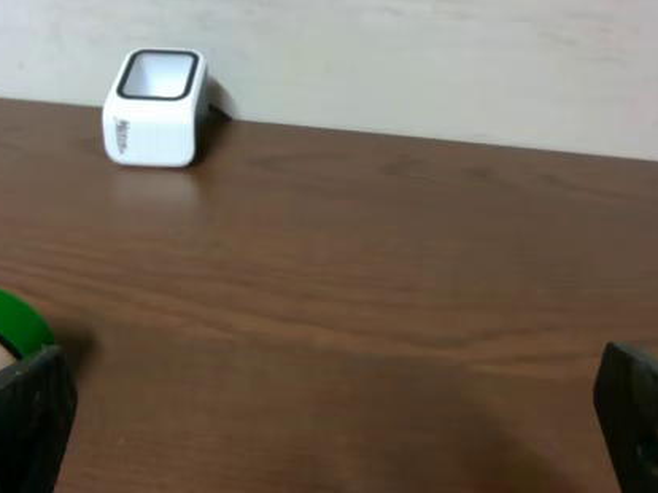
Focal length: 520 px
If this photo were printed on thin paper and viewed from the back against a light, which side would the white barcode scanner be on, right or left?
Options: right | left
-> right
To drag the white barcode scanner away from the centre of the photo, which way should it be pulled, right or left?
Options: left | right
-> left
